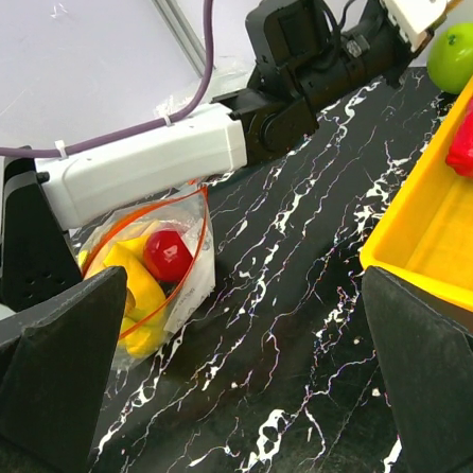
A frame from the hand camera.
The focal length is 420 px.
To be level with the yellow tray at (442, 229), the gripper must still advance 17.5 cm.
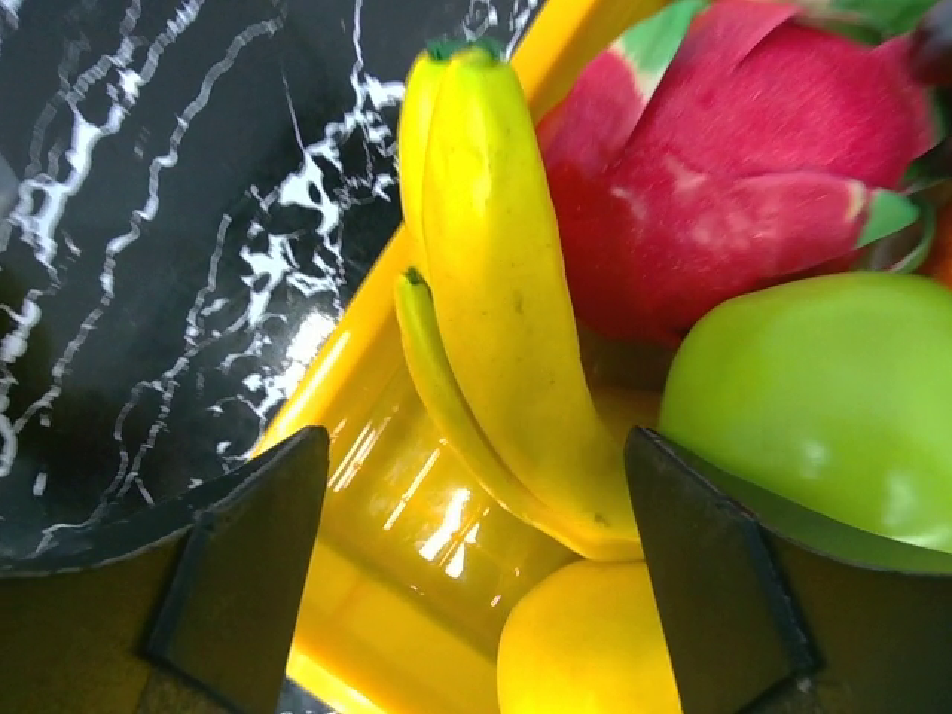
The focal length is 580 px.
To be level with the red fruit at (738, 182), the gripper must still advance 3.8 cm.
